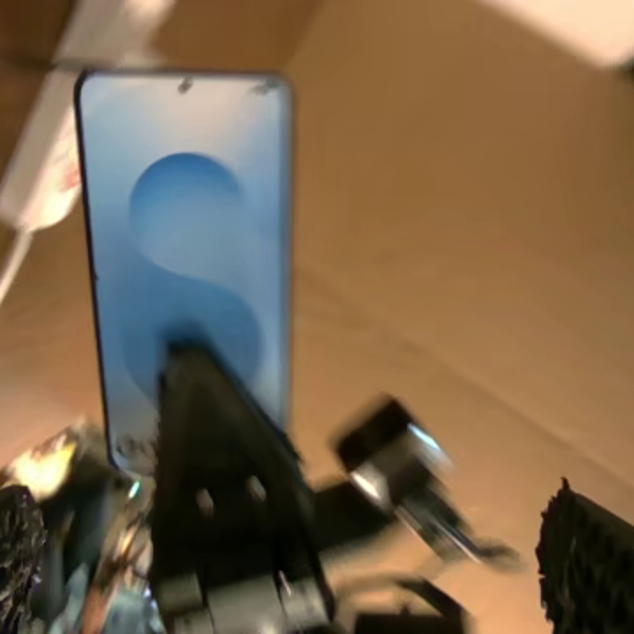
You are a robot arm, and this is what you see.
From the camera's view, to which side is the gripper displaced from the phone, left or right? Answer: right
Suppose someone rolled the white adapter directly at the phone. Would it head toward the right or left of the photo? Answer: right
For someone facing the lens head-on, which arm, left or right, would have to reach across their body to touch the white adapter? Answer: left
